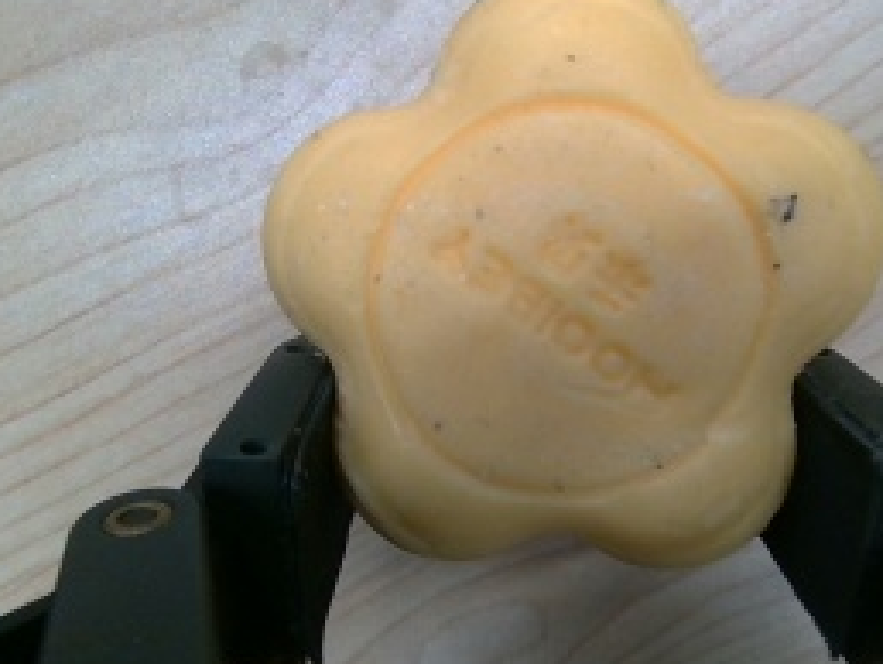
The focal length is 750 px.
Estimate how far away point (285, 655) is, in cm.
7.7
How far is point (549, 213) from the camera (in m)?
0.07
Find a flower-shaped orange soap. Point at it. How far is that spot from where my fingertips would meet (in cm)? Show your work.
Where the fingertips would meet: at (539, 386), depth ≈ 11.2 cm
Flower-shaped orange soap: at (576, 272), depth ≈ 7.0 cm
Ahead = object depth - fingertip depth = 7.0 - 11.2 = -4.2 cm
Right of the fingertips ≈ 0.0 cm
Down from the fingertips ≈ -1.2 cm
Straight-line distance = sqrt(ahead^2 + right^2 + down^2) = sqrt((-4.2)^2 + 0.0^2 + (-1.2)^2) = 4.4 cm
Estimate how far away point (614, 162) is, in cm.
6.8
